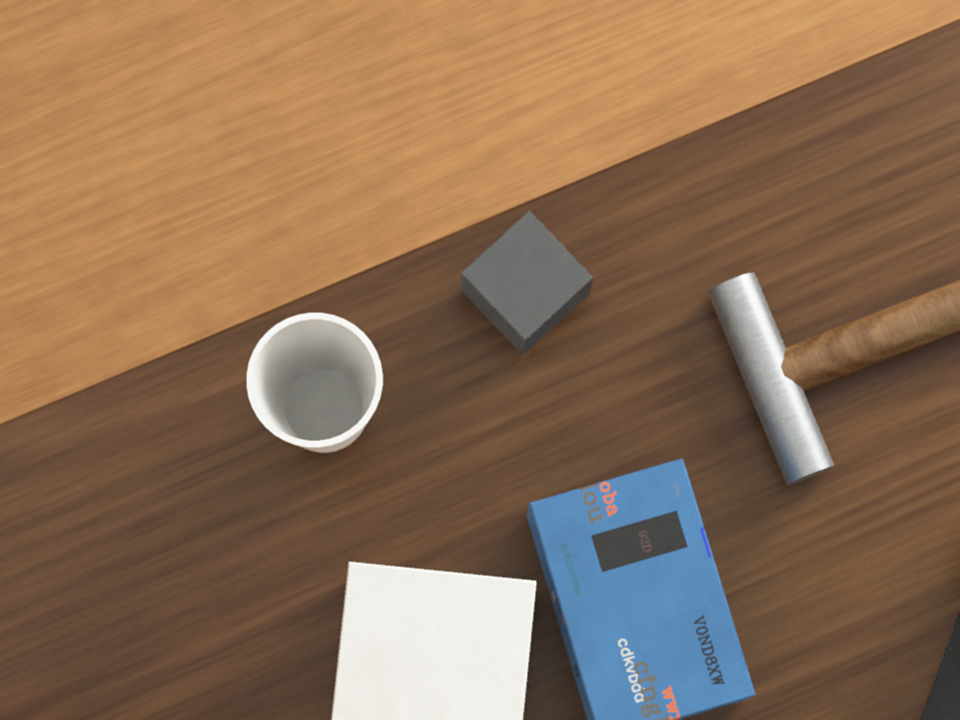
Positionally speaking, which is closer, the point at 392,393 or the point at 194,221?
the point at 392,393

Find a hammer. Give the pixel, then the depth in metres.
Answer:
(817, 360), 1.458 metres

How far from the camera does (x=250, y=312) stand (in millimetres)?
2249

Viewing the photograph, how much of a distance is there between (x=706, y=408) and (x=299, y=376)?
0.216 metres

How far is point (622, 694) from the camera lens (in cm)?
139.2

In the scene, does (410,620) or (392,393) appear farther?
(392,393)

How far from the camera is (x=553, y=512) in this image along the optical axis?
1.406 metres

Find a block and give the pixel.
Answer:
(526,282)

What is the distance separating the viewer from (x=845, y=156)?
1502 mm

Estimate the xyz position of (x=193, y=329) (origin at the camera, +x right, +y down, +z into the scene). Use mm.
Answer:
(-231, -25, 2247)

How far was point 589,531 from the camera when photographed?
1.405m

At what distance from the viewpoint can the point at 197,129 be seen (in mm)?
2273

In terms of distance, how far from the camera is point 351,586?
1389 mm

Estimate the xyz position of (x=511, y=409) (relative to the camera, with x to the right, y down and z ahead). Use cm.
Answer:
(1.7, 2.6, 147.8)

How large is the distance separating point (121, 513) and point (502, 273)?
238 mm

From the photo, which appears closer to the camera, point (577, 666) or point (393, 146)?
point (577, 666)

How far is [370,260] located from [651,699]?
0.917m

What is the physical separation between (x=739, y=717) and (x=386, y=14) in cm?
98.2

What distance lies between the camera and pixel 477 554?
146.6 cm
